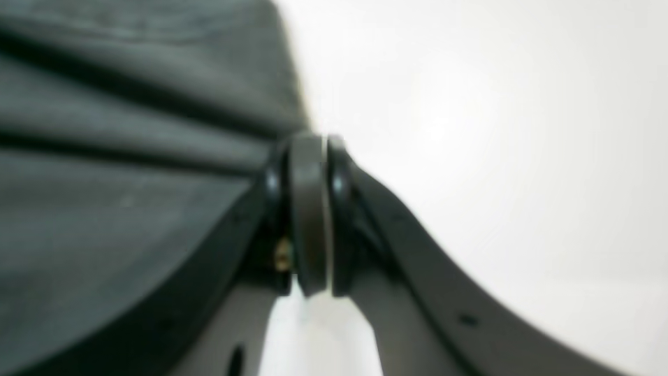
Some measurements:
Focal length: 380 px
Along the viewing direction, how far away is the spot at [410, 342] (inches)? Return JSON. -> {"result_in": 2.6}
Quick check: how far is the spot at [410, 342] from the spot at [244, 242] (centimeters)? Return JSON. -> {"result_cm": 3.6}
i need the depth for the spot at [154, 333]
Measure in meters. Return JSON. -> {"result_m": 0.054}
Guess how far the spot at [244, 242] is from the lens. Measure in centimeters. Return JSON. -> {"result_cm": 7.6}
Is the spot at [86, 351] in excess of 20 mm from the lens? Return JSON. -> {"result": true}
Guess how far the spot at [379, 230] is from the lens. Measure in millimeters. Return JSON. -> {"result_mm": 80}
